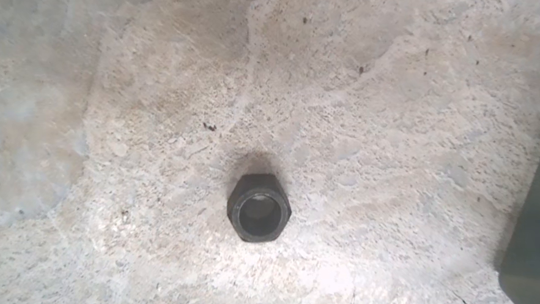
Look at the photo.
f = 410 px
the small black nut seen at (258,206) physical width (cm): 2.1
